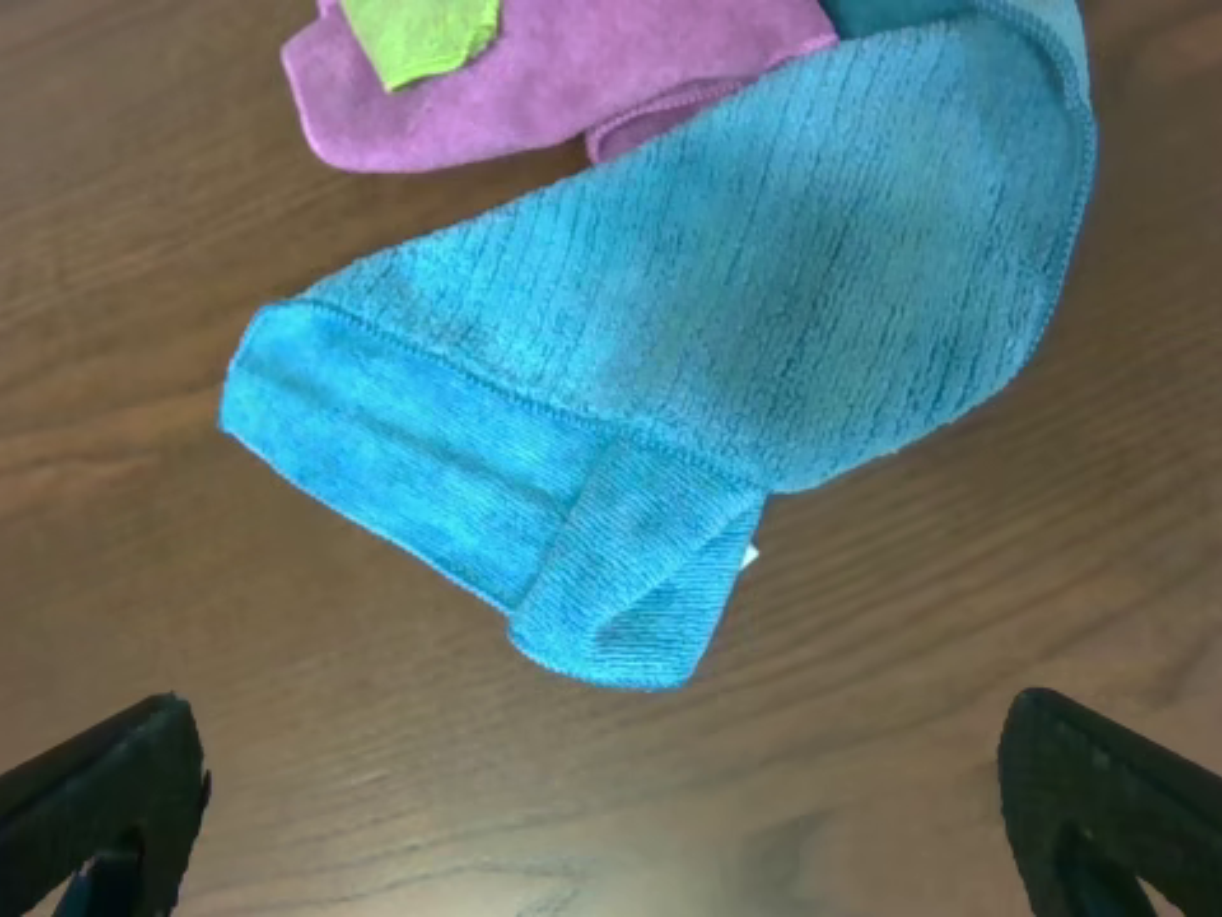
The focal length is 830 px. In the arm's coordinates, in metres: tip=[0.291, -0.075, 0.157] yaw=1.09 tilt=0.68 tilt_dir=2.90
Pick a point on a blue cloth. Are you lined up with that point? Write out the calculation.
Blue cloth: at (614, 360)
Going straight down, the gripper lands at: (691, 690)
Error right in the image ≈ -0.022 m
Error up in the image ≈ 0.102 m
Image right, in the arm's axes = (cos(yaw), sin(yaw)) = (cos(1.09), sin(1.09)) = (0.462, 0.887)
Image up, in the arm's axes = (-sin(yaw), cos(yaw)) = (-0.887, 0.462)
Move = error right * image right + error up * image up = -0.022 * (0.462, 0.887) + 0.102 * (-0.887, 0.462) = (-0.101, 0.028) m
New position = tip + move = (0.291, -0.075) + (-0.101, 0.028) = (0.190, -0.047) m
Length of the move = sqrt((-0.101)^2 + 0.028^2) = 0.105 m
Lined up (within 0.02 m)? 0.105 >= 0.02, so no
